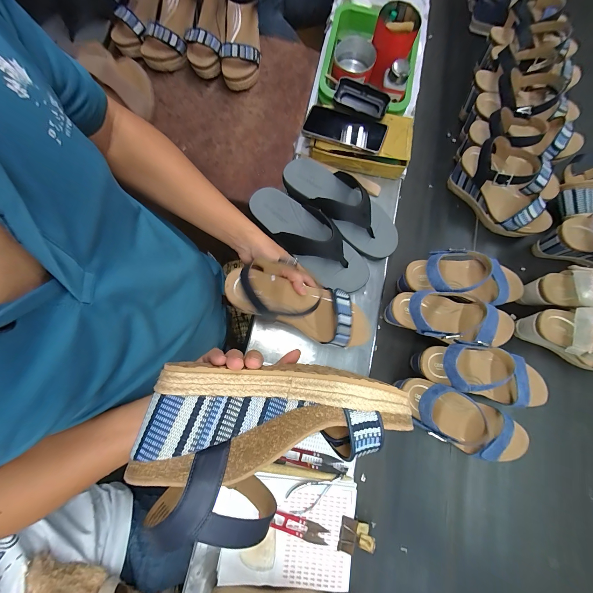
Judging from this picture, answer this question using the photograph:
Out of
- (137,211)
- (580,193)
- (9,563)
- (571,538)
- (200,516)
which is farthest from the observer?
(580,193)

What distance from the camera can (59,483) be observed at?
243mm

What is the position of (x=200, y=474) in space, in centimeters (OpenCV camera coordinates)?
(-7.2, 13.5, 19.3)

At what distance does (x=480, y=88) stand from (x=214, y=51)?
0.624 m

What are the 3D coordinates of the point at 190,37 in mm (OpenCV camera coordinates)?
(-264, -643, 636)

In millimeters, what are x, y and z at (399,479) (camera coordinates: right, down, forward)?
(191, 341, 477)

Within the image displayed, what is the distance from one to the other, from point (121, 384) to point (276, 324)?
0.273 meters

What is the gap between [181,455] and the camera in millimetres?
198

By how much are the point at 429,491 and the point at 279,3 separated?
1429 millimetres

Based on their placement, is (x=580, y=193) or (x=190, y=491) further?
(x=580, y=193)

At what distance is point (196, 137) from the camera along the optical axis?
64.9 cm

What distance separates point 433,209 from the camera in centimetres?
59.6

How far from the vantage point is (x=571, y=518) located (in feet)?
1.512

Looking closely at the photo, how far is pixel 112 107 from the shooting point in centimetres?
29.1

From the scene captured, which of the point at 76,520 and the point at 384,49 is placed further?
the point at 384,49

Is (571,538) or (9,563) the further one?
(571,538)

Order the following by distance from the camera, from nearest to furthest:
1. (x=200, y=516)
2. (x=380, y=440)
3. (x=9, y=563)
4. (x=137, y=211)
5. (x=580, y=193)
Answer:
(x=200, y=516) → (x=380, y=440) → (x=137, y=211) → (x=9, y=563) → (x=580, y=193)

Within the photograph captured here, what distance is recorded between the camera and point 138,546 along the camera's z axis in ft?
1.679

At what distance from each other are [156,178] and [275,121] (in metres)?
0.444

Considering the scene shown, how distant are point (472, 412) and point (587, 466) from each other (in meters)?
0.263

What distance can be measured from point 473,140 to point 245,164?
1.642 ft

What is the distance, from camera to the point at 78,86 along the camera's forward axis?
0.239 m

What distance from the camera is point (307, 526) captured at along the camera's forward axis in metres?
0.425
